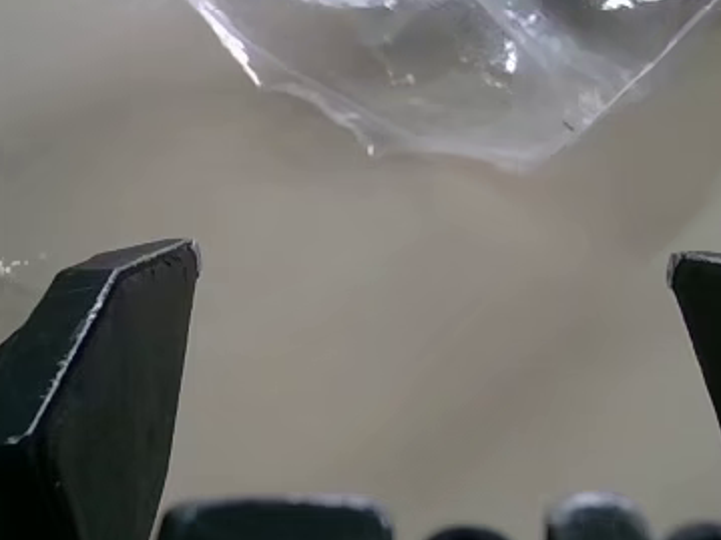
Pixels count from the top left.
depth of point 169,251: 9.2 cm
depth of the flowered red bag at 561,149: Can't see any flowered red bag
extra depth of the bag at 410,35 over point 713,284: 20.3 cm
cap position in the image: Cap not found
